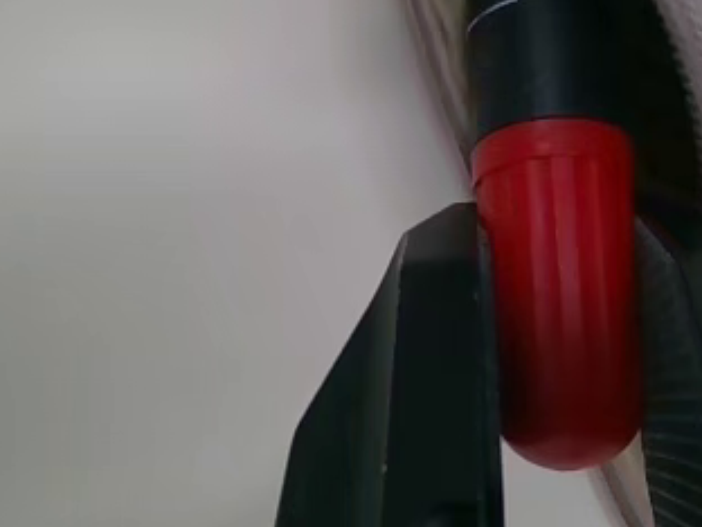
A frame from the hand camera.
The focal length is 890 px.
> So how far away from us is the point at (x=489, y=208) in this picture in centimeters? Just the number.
8.8
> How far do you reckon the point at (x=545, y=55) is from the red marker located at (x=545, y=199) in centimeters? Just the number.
1.5
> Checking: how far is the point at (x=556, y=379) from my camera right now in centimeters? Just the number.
8.1
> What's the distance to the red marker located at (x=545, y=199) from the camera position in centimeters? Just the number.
8.4
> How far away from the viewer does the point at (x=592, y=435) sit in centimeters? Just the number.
8.1
